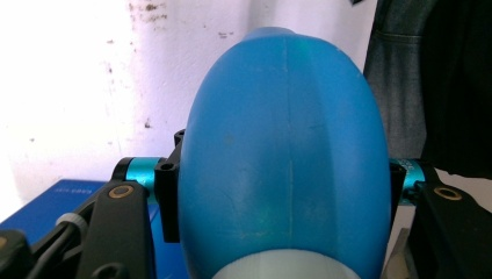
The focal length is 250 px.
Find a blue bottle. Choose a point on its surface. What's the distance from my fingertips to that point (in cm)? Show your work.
Where the fingertips would meet: pixel (267, 156), depth ≈ 11.4 cm
Blue bottle: pixel (284, 172), depth ≈ 6.6 cm
Ahead = object depth − fingertip depth = 6.6 − 11.4 = -4.8 cm
Right of the fingertips ≈ 0.0 cm
Down from the fingertips ≈ 0.1 cm
Straight-line distance = √(ahead² + right² + down²) = √((-4.8)² + 0.0² + 0.1²) = 4.8 cm
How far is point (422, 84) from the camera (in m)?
0.357
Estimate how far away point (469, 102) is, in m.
0.336
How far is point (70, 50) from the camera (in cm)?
28.2
